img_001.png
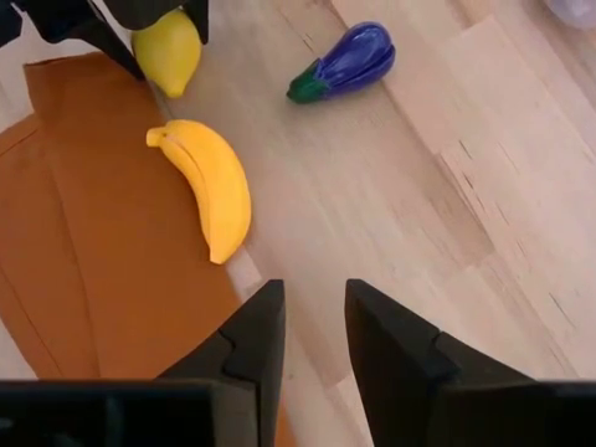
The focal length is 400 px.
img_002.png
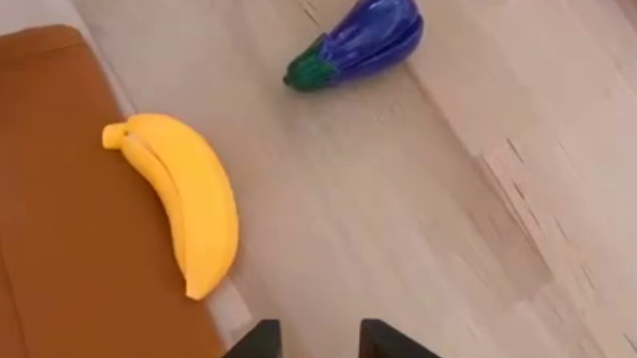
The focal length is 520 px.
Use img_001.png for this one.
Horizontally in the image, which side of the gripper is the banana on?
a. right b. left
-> b
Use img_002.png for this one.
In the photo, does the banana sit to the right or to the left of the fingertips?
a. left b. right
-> a
